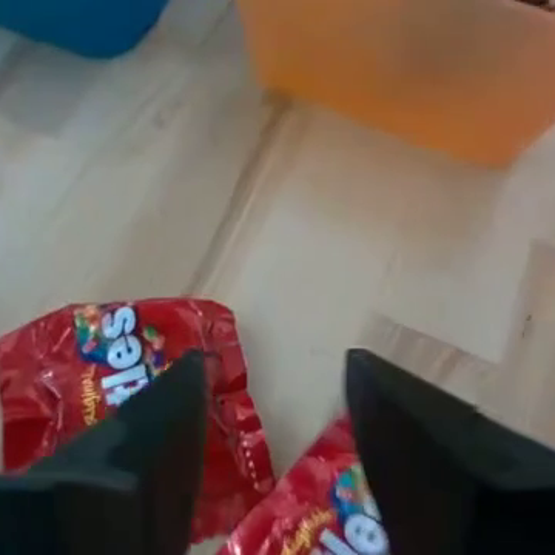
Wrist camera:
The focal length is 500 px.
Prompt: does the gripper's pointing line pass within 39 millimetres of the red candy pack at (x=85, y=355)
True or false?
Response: False.

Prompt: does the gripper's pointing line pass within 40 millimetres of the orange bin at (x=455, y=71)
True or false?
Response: False.

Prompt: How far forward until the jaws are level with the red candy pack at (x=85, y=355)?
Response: 3.2 centimetres.

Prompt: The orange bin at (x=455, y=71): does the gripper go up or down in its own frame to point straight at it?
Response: Up.

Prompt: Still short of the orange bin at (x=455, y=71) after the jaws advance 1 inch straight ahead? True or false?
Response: True.

